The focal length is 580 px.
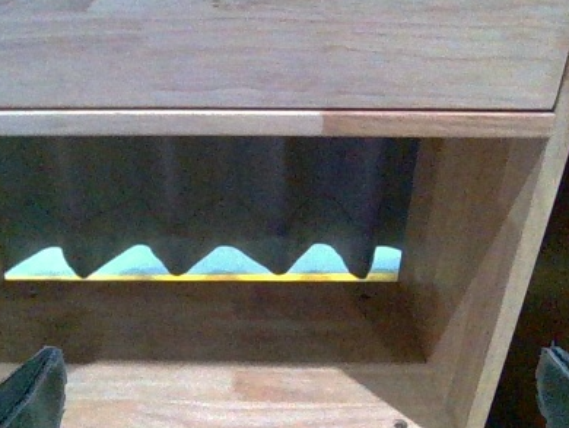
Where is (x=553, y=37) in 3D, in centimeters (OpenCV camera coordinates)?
(16.0, -10.5, 35.9)

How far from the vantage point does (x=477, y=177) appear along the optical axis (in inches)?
19.73

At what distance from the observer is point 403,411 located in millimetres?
614

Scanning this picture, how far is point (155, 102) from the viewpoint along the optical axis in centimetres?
37.1

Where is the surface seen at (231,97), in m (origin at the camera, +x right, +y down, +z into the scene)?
(-0.034, -0.074, 0.370)

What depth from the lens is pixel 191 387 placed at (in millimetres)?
641

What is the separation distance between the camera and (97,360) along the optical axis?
678 millimetres

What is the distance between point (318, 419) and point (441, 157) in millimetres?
299

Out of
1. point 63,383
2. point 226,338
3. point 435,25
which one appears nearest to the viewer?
point 63,383

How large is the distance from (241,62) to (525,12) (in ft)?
0.554

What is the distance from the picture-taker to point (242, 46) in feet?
1.160

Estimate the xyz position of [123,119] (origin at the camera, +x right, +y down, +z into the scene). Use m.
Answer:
(-0.105, -0.061, 0.374)

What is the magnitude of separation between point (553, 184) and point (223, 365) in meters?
0.419

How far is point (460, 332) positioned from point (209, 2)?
1.230 feet

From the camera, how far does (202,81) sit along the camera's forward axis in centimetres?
36.4

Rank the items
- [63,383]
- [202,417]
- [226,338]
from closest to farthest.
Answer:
[63,383]
[202,417]
[226,338]

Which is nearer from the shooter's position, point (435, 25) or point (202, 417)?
point (435, 25)

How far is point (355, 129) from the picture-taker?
1.262 ft

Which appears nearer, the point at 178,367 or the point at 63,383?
the point at 63,383

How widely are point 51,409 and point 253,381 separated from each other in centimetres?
58.1

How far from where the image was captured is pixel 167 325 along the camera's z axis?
0.748 meters

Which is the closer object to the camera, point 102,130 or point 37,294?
point 102,130

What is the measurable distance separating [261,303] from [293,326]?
71 millimetres
